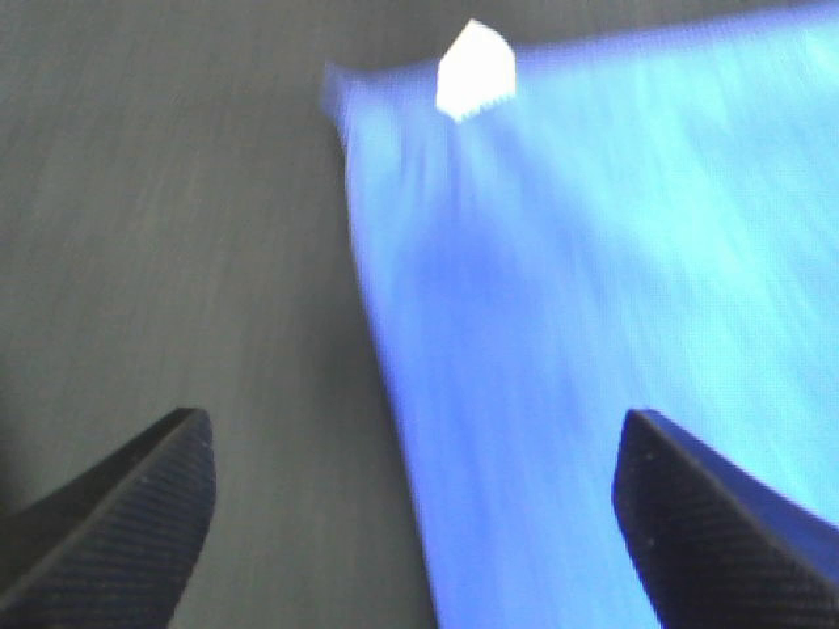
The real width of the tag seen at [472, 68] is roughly 3.3 cm.
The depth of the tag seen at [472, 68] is 27.5 cm.
